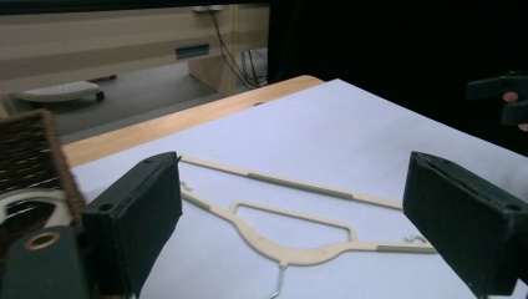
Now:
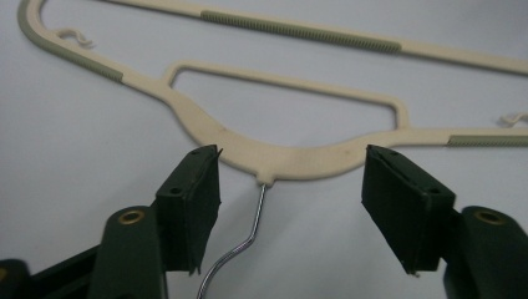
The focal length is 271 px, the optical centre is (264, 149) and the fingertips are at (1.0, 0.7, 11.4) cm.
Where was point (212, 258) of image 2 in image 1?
out of view
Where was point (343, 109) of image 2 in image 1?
[322, 229]
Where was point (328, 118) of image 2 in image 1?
[314, 234]
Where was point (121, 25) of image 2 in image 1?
[206, 179]
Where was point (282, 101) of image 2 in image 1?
[291, 224]
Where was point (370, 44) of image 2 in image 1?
[336, 194]
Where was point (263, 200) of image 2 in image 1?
[282, 275]
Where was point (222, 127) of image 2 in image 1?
[261, 237]
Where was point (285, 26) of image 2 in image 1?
[292, 183]
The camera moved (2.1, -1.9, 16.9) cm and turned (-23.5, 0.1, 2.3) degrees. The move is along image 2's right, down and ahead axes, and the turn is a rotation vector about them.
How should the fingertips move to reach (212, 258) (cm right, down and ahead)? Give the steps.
In image 1: out of view, so can't triangulate
Depth ~ 12.2 cm
Right of the camera = (x - centre x) * depth / focal length = (212 - 264) * 12.2 / 271 = -2.3 cm
Down from the camera = (y - centre y) * depth / focal length = (258 - 149) * 12.2 / 271 = 4.9 cm
Offset = (right, down, depth) - fingertips = (-2.3, 4.9, 12.2) - (1.0, 0.7, 11.4) = (-3.3, 4.2, 0.8) cm
Between the fingers? no
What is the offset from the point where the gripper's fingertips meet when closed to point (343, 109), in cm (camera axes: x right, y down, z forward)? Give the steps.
In image 1: (322, 229)
Lens distortion: small
With the camera's turn undone = (322, 229) rotated by (23.5, -0.1, -2.3) degrees = (321, 113)
Parallax in x = 321 - 343 = -22 px
Pixels from centre = 321 - 264 = 57 px
Depth = (focal length * move right - pixels from centre * move ahead) / parallax = (271 * 2.1 - 57 * 16.9) / (-22) = (569.1 - 963.3) / (-22) = -394.2 / (-22) = 17.9 cm
Right of the camera = (x - centre x) * depth / focal length = (343 - 264) * 17.9 / 271 = 5.2 cm
Down from the camera = (y - centre y) * depth / focal length = (109 - 149) * 17.9 / 271 = -2.6 cm
Offset = (right, down, depth) - fingertips = (5.2, -2.6, 17.9) - (1.0, 0.7, 11.4) = (4.2, -3.3, 6.5) cm
Between the fingers? no
